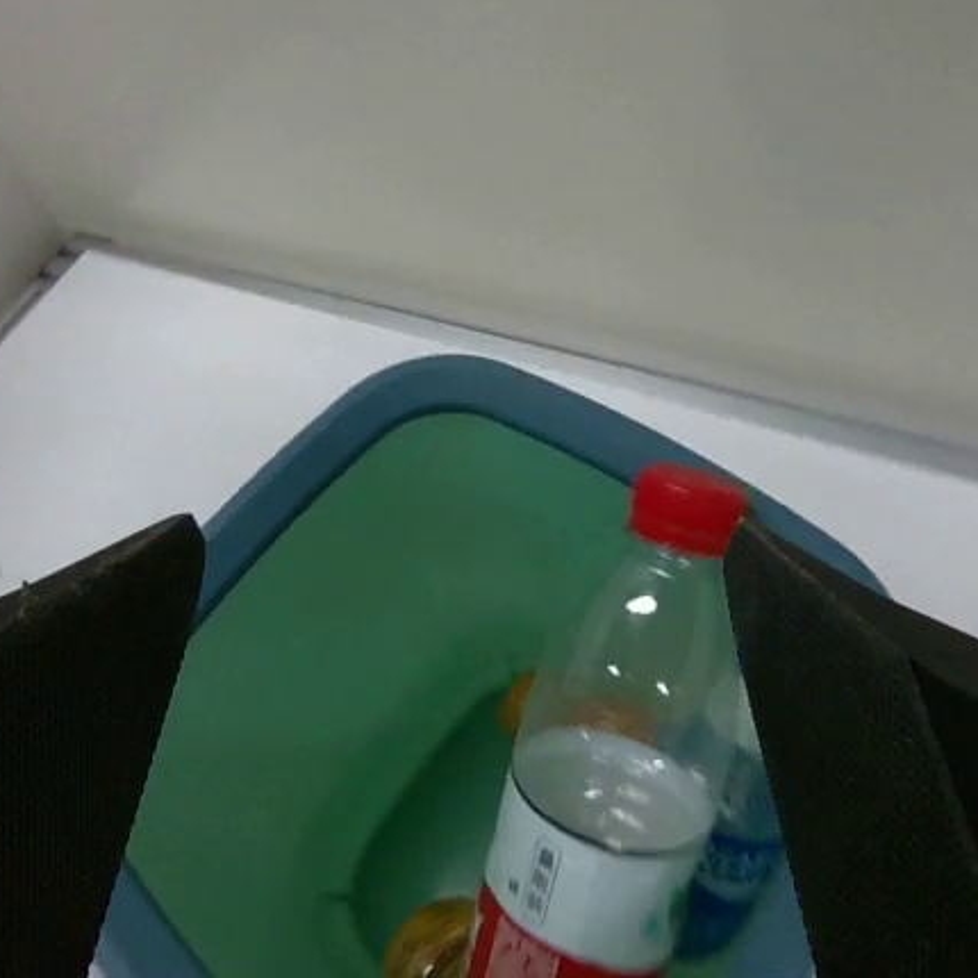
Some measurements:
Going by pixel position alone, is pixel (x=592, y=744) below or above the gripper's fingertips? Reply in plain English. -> Pixel (x=592, y=744) appears below the gripper's fingertips in the image.
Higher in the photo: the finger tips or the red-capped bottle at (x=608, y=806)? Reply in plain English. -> In the photo, the finger tips appear higher than the red-capped bottle at (x=608, y=806).
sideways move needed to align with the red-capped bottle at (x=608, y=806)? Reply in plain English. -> Centering the tool tip on the red-capped bottle at (x=608, y=806) calls for a sideways translation of 3.8cm to the right.
